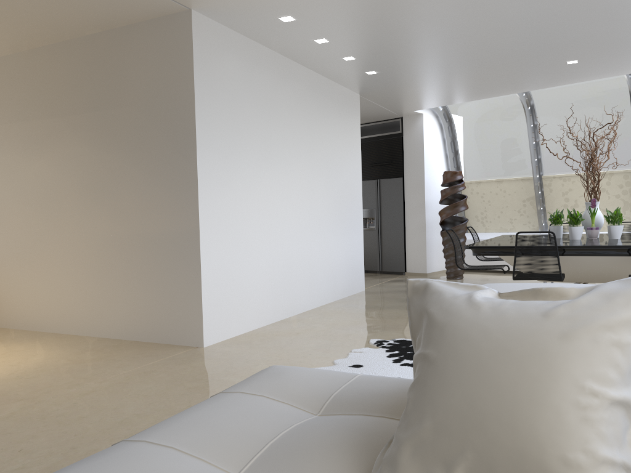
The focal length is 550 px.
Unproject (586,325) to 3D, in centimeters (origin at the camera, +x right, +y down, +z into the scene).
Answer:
(51, 17, 103)

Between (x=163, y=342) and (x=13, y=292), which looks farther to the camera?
(x=13, y=292)

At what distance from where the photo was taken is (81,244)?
5359 millimetres

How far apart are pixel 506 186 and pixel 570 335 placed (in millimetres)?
9534

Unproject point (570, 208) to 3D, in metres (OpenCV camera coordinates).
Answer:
(4.40, -0.48, 9.44)

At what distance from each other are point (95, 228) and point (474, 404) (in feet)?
16.0

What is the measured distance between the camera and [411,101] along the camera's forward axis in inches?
340

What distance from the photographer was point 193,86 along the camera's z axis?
467 centimetres

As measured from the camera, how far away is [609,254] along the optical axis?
5156 millimetres

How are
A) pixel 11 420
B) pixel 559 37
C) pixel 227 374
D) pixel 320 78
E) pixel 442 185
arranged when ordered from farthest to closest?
pixel 442 185, pixel 320 78, pixel 559 37, pixel 227 374, pixel 11 420

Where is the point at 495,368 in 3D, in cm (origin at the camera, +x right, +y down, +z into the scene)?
(35, 26, 106)

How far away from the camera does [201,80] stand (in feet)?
15.6

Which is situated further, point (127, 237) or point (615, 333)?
point (127, 237)

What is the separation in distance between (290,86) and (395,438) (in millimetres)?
5451

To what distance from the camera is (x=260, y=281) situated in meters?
5.57

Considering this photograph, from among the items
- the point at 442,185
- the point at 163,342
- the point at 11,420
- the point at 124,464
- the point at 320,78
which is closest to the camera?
the point at 124,464

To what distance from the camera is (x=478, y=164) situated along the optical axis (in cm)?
1029

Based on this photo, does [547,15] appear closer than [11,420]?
No

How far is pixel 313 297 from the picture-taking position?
663 cm

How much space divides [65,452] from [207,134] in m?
2.95

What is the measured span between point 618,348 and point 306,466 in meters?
0.76

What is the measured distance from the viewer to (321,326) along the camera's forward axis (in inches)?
218

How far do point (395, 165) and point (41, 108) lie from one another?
626 cm
